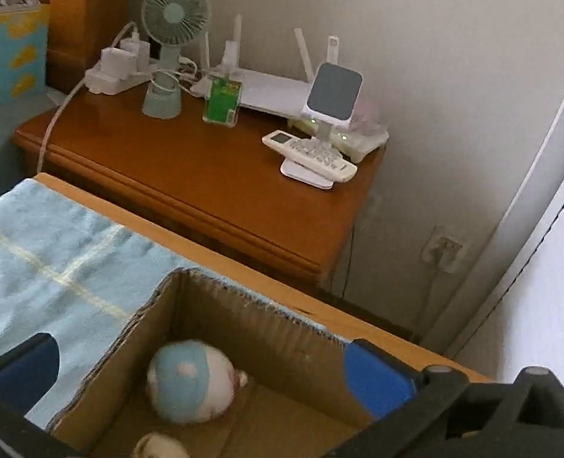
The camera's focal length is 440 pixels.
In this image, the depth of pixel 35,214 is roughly 350 mm.
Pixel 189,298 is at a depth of 252 mm.
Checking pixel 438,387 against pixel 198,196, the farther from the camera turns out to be pixel 198,196.
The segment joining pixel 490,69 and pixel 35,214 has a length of 710 mm.
